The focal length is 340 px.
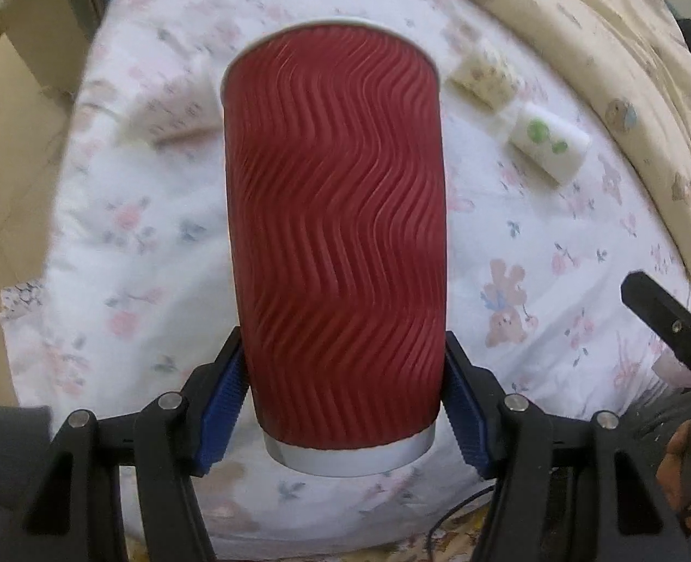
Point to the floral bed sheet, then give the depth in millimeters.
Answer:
(150, 255), 219 millimeters

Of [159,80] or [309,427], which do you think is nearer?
[309,427]

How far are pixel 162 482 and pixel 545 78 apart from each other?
53.5 cm

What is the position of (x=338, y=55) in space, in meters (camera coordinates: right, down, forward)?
(-0.002, -0.057, 0.072)

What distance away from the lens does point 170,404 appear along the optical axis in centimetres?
7.3

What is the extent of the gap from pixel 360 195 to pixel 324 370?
4.3cm

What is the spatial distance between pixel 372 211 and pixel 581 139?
324mm

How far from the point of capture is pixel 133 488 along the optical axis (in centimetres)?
16.6

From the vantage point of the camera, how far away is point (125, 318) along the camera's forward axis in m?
0.200

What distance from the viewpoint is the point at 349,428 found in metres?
0.082

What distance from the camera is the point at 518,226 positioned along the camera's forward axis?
11.65 inches

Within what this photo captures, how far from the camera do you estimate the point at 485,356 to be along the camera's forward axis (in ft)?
0.841

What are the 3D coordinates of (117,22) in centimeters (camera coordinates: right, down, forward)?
(-26.9, -29.3, 23.2)

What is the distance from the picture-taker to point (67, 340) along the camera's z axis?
17.7 centimetres

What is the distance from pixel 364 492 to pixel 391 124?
0.751ft

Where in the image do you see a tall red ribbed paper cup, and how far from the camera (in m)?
(335,239), 0.076 m

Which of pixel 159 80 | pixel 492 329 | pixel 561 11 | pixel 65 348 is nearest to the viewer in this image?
pixel 65 348

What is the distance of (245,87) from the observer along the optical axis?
77 mm

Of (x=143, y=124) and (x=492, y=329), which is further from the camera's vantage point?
(x=492, y=329)
